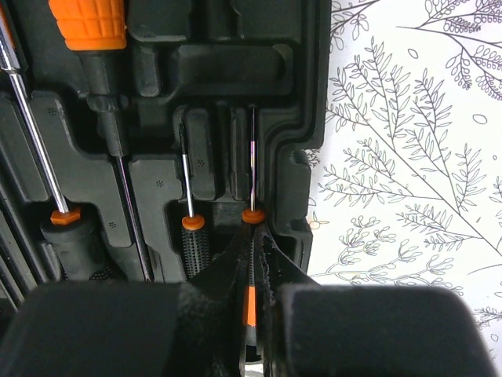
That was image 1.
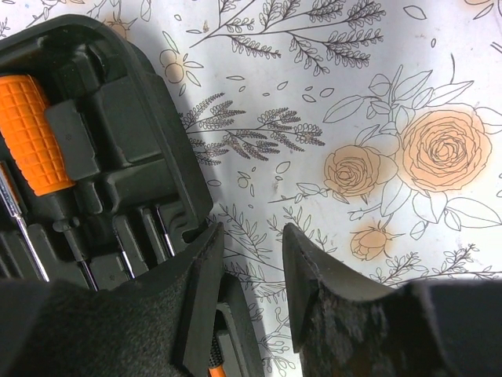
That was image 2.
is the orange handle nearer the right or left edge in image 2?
left
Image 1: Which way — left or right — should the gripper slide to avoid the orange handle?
right
